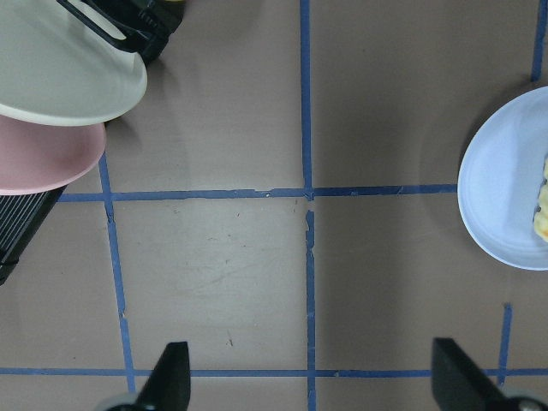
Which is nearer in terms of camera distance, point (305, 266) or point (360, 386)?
point (305, 266)

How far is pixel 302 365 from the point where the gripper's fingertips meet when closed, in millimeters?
385

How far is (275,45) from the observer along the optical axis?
1.408ft

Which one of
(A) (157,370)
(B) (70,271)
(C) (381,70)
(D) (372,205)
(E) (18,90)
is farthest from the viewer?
(B) (70,271)

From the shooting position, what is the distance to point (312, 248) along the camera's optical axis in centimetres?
47.9

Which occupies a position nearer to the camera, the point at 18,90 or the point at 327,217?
the point at 18,90

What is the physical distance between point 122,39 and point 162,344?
0.367 meters

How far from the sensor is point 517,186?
448 mm

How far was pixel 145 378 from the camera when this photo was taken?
1.742 ft

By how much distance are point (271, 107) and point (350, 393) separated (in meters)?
0.378

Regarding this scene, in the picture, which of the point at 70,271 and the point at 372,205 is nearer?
the point at 372,205

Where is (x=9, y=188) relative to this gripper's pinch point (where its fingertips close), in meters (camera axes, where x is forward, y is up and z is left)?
(0.162, 0.072, 0.229)

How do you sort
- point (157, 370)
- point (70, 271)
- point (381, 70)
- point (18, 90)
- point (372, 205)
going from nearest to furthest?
point (157, 370) < point (18, 90) < point (381, 70) < point (372, 205) < point (70, 271)

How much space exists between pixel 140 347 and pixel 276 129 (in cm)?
33.2

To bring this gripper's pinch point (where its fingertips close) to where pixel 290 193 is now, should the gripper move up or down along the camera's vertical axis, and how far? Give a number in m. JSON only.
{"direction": "up", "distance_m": 0.074}

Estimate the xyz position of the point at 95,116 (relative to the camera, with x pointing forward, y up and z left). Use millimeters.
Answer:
(333, 77, 152)

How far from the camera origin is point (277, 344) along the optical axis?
1.674 ft

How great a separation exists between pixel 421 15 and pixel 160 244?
0.390 meters

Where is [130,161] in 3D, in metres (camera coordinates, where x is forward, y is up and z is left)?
(0.466, 0.054, 0.171)

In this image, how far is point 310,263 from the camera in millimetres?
483

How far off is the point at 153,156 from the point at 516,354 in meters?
0.508

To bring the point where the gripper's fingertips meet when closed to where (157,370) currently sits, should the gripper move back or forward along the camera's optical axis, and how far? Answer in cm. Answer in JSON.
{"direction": "back", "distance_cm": 3.6}

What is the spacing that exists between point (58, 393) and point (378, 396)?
43.4cm

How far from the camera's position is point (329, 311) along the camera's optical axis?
0.496 meters

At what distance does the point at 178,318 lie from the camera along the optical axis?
1.670ft

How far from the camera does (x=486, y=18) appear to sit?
0.413 metres

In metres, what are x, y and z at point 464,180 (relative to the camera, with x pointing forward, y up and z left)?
(0.439, 0.030, -0.208)
